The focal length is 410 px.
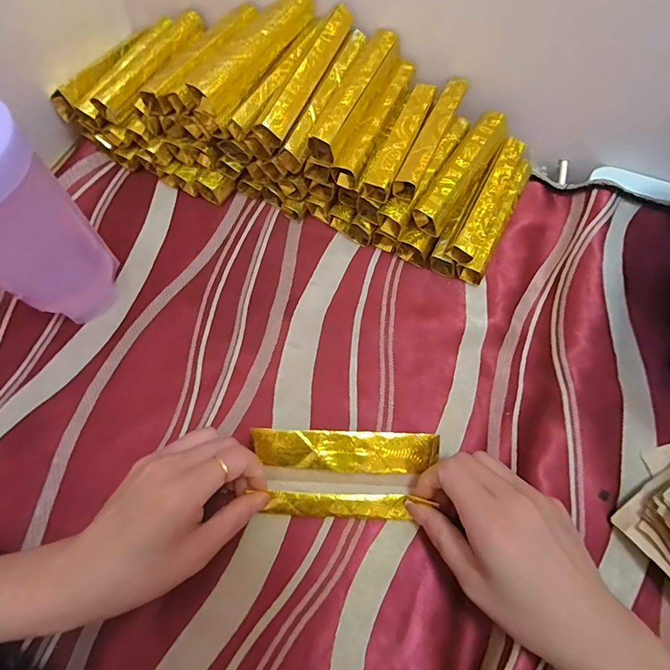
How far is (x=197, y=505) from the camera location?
0.755 ft

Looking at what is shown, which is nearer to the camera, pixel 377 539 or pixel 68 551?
pixel 68 551

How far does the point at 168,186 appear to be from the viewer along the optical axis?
39.1cm

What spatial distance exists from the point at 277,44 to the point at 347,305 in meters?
0.220

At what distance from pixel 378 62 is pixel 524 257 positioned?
20.7 cm

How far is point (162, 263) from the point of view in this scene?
14.16 inches

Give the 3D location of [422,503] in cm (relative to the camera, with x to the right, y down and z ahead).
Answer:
(5.8, 11.1, 26.9)

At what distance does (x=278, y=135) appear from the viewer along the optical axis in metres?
0.312

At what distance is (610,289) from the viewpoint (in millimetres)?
334

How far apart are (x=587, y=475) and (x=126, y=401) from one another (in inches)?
13.22

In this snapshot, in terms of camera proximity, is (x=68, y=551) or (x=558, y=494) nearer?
(x=68, y=551)

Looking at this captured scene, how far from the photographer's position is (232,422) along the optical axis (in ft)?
0.997

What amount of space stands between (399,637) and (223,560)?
0.396ft

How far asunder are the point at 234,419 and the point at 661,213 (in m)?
0.409

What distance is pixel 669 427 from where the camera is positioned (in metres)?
0.299

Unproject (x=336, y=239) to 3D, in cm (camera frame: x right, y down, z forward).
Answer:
(0.1, -8.6, 37.0)

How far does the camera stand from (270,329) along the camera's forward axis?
0.333 m

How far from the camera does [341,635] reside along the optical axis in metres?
0.253

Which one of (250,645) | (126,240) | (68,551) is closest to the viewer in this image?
(68,551)

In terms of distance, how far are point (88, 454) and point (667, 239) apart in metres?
0.493

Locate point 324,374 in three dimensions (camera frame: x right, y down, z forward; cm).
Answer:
(-0.8, 3.1, 31.9)

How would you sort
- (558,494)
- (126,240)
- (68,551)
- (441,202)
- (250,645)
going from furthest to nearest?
1. (126,240)
2. (441,202)
3. (558,494)
4. (250,645)
5. (68,551)

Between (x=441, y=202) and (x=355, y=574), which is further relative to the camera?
(x=441, y=202)
